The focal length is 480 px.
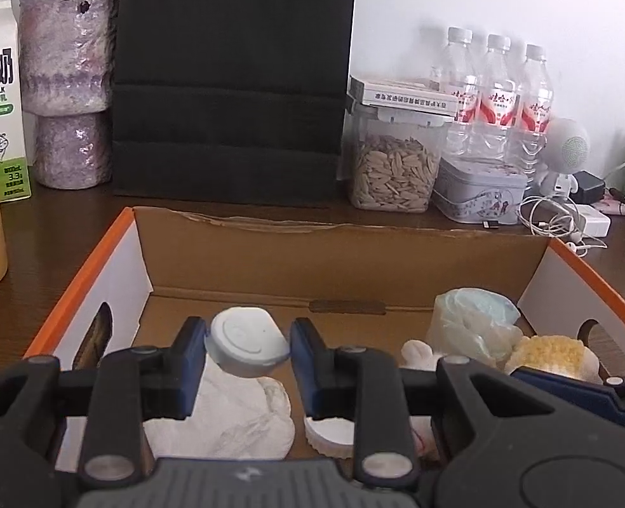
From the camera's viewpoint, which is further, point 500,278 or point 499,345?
point 500,278

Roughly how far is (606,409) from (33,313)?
341 millimetres

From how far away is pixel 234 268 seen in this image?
0.335m

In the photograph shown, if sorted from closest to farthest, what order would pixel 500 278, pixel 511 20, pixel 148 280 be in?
pixel 148 280 → pixel 500 278 → pixel 511 20

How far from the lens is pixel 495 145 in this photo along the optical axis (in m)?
0.598

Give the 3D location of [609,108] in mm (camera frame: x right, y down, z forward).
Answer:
(502, -223, 649)

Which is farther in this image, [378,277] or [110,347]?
[378,277]

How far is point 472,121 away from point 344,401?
55.9 cm

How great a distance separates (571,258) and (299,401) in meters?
0.222

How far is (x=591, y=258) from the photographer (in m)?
0.500

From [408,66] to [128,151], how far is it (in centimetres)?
37.7

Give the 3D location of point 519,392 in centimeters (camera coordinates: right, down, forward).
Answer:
(4.2, 2.8, 8.6)

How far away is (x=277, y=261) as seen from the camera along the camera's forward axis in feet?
1.100

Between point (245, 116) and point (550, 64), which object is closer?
point (245, 116)

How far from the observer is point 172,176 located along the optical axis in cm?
50.6

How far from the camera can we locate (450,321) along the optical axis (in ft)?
0.890

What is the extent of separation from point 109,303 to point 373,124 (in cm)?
34.9

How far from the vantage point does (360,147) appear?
52.4 centimetres

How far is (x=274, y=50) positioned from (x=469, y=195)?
274 millimetres

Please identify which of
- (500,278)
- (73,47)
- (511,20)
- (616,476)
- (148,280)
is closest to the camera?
(616,476)

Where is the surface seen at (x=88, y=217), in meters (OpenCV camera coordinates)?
(-0.227, -0.035, 0.445)

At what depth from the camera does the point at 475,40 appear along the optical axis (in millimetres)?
562

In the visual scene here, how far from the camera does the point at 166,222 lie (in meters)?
0.314
